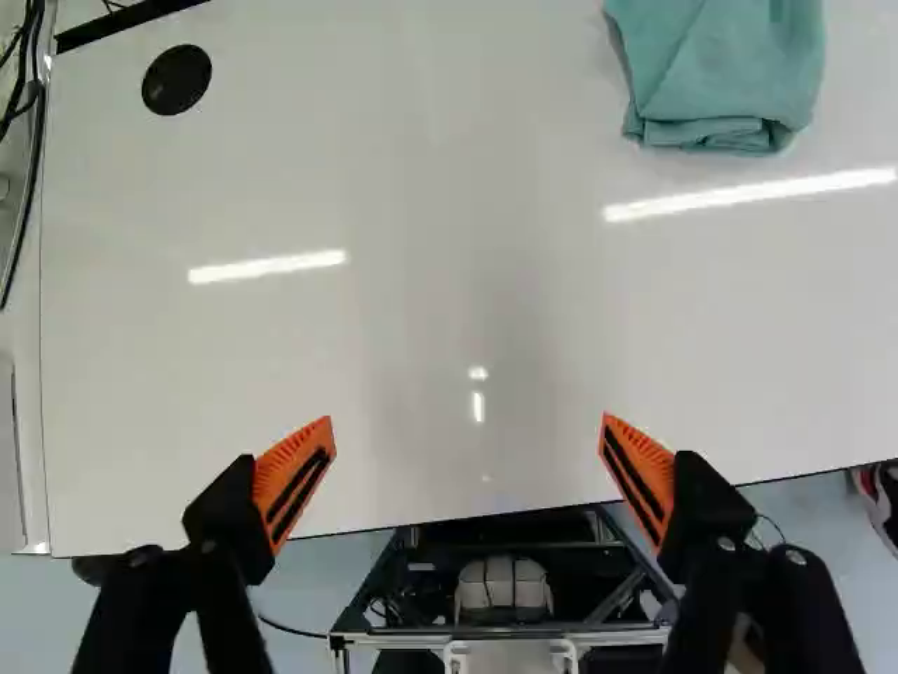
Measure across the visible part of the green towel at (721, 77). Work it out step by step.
Physical span ~ 15.1 cm
Opposite edges: (626, 77), (821, 77)
Apparent span = 821 - 626 = 195 px
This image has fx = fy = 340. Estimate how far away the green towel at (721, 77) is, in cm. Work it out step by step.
Distance = focal length * physical span / apparent span = 340 * 15.1 / 195 = 26.3 cm
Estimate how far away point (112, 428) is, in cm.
33.4
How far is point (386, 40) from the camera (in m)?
0.344
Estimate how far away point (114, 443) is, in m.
0.333
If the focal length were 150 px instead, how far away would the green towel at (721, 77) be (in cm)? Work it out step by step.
Distance = focal length * physical span / apparent span = 150 * 15.1 / 195 = 11.6 cm
